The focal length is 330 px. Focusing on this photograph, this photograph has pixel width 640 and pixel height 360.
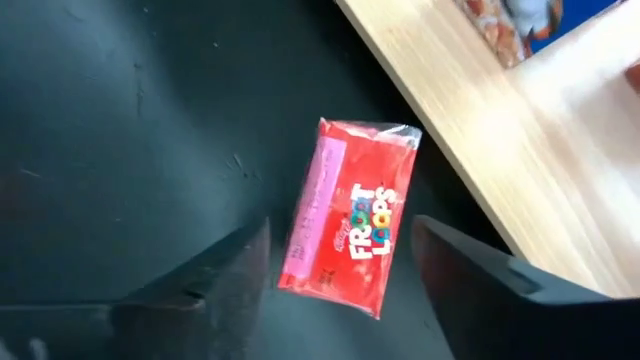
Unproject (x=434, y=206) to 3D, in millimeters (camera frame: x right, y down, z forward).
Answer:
(90, 22, 252)

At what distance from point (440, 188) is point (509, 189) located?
0.169ft

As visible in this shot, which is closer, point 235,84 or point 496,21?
point 496,21

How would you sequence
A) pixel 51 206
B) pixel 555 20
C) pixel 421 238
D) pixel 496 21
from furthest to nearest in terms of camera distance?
1. pixel 51 206
2. pixel 496 21
3. pixel 555 20
4. pixel 421 238

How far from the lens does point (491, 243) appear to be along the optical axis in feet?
0.825

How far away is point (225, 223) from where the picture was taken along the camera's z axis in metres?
0.242

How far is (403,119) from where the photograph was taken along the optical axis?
10.09 inches

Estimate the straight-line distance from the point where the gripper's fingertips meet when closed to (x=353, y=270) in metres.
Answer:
0.022

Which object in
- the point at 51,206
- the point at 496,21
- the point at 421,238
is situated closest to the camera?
the point at 421,238

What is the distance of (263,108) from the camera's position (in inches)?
9.90

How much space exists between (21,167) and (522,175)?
1.159 ft

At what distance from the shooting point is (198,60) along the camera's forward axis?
25.2cm

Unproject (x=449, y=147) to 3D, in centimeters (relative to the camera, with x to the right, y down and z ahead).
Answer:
(8.5, -2.0, 21.2)

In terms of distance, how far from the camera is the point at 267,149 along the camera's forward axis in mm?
249

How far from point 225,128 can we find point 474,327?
0.217 metres

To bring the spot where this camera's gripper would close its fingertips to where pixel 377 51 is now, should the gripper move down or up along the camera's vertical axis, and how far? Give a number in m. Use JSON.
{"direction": "up", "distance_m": 0.104}

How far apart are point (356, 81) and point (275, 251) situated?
0.145m

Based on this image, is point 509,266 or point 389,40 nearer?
point 509,266

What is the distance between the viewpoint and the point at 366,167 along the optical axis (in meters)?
0.126

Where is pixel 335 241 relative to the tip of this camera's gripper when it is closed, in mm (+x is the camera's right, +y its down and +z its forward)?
(-4, 5, 15)

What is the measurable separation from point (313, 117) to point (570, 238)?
0.194 m

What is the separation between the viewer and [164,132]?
24.6 centimetres

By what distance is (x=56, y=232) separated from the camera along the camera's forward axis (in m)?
0.235

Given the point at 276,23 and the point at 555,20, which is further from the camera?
the point at 276,23

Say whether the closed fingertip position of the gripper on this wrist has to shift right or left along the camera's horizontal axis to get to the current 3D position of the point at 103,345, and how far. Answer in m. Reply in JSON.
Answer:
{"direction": "left", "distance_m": 0.034}

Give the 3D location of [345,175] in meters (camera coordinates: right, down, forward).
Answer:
(0.010, -0.001, 0.126)

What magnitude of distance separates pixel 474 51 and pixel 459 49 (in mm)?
10
